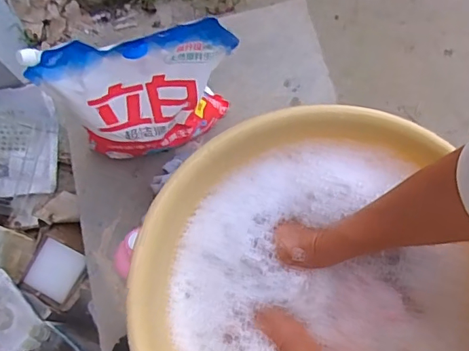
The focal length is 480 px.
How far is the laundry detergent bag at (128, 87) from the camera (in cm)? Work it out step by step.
Edges: (24, 78), (238, 40)
Real size ~ 41.7 cm
Apparent size = sqrt((238 - 24)**2 + (78 - 40)**2) = 217 px
Depth = focal length * real size / apparent size = 480 * 41.7 / 217 = 92.2 cm
